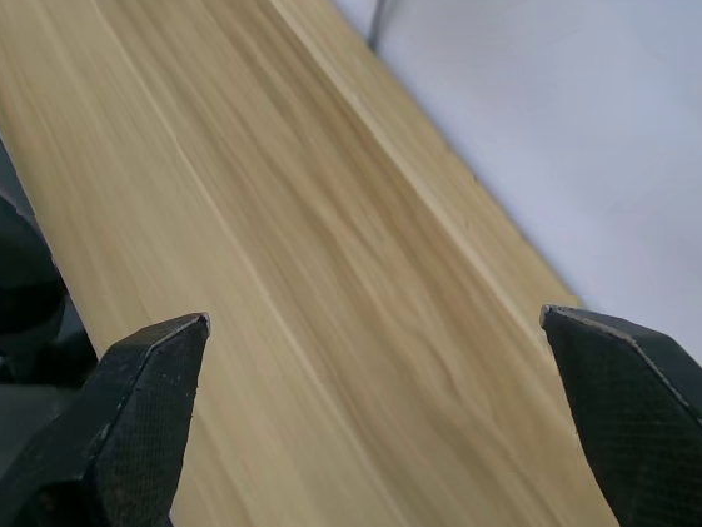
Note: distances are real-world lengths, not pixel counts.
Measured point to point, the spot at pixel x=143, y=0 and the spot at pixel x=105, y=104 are 11.9cm apart.
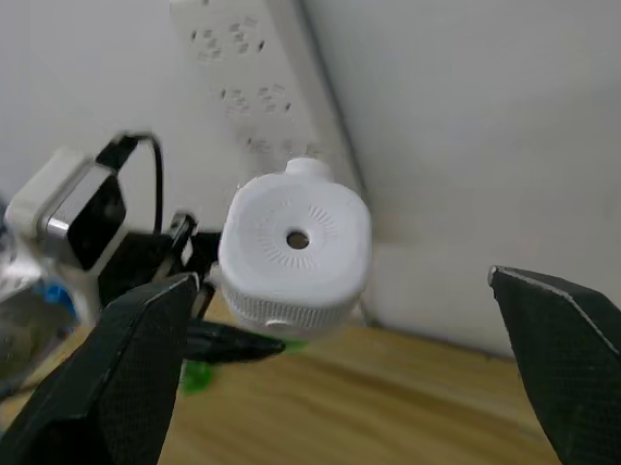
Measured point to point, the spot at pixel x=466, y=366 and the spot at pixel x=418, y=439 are 8.1cm apart.
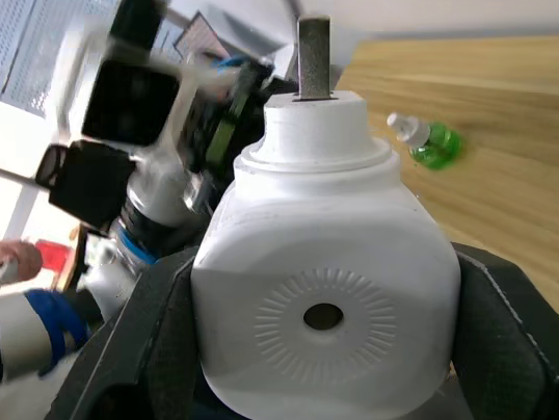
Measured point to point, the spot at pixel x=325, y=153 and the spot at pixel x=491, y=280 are 3.9cm apart.
